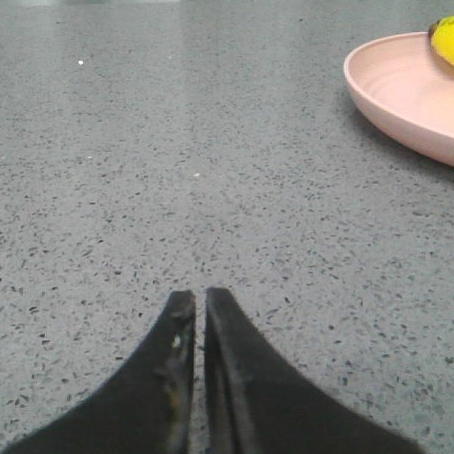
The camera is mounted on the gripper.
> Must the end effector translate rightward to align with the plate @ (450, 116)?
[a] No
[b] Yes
b
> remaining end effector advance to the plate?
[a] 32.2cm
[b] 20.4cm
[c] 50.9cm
b
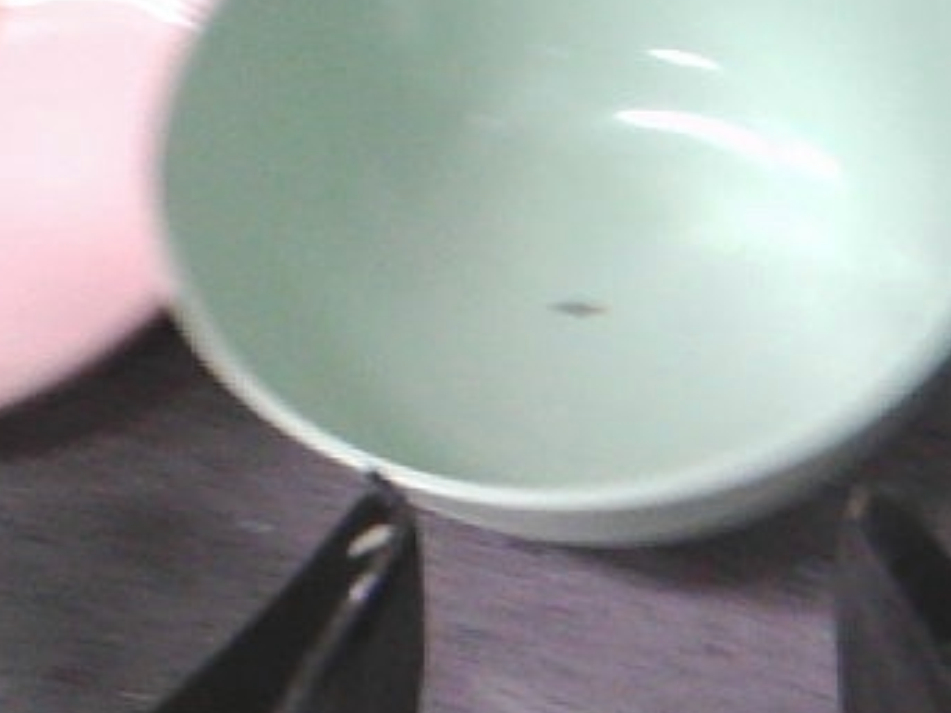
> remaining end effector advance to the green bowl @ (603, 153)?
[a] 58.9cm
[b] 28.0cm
b
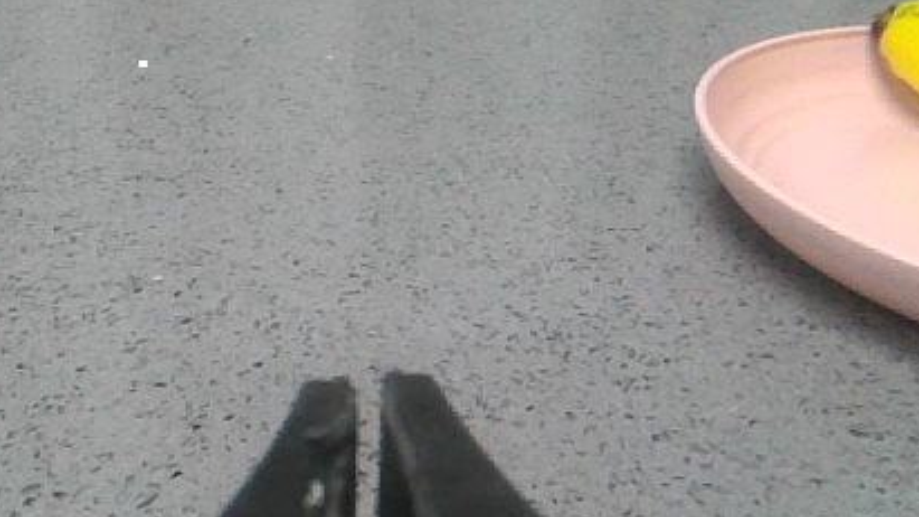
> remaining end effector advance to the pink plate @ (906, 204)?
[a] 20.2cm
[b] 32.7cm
a
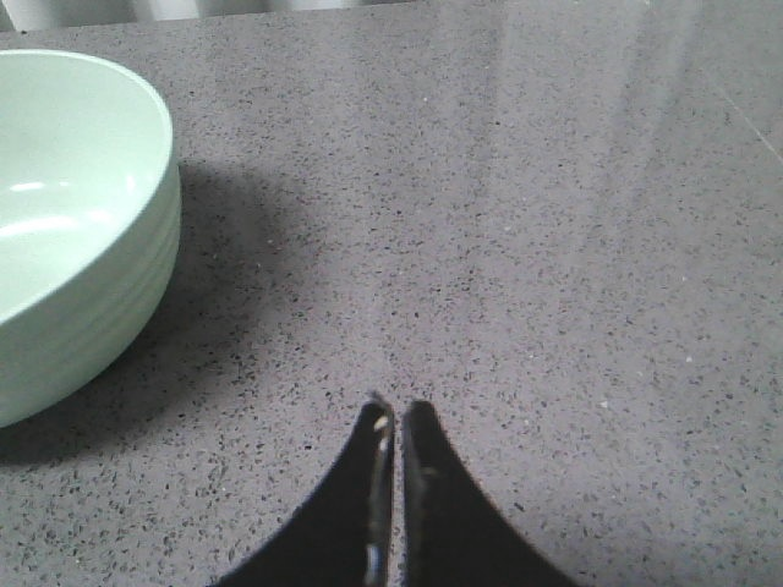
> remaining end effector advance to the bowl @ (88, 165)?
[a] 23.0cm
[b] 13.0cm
a
